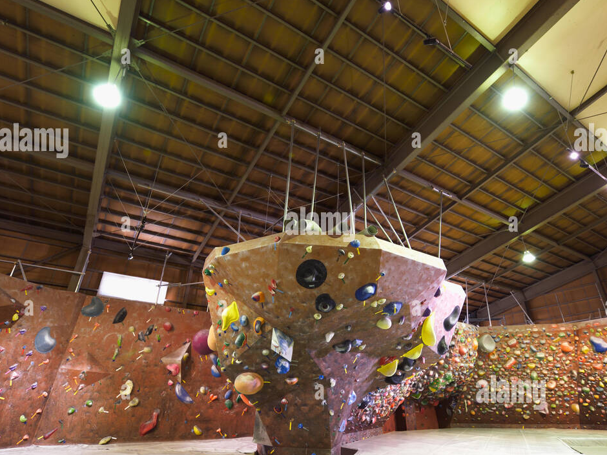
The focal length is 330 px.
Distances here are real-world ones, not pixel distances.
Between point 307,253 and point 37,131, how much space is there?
10.4 metres

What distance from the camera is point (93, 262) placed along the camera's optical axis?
52.8 ft

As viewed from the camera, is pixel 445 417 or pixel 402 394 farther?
pixel 445 417

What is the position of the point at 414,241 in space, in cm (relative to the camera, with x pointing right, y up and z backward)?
(527, -73, -1515)

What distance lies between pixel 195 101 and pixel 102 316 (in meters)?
6.18

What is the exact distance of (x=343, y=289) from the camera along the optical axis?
195 inches

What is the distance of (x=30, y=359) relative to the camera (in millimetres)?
7327

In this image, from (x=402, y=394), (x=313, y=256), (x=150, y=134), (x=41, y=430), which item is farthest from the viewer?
(x=150, y=134)

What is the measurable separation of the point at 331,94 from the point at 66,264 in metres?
14.5

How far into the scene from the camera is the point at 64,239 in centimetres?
1549

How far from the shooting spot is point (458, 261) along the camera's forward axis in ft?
52.8

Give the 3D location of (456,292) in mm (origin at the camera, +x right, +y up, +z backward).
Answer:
(3280, -1401, -6726)

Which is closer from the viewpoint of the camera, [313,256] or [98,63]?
[313,256]

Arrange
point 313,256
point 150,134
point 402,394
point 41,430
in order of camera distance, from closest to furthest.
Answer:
point 313,256, point 41,430, point 402,394, point 150,134

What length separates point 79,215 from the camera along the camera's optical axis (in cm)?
1448

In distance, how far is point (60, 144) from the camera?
35.8 ft

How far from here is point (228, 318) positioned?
5.66m

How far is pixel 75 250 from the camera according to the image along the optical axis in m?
15.8

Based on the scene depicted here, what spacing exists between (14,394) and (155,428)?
3014 mm

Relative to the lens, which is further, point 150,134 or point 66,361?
point 150,134

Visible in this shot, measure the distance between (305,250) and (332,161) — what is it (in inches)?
261

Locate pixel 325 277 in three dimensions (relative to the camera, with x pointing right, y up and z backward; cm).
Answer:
(34, -78, -487)

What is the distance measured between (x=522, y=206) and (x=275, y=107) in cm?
1079
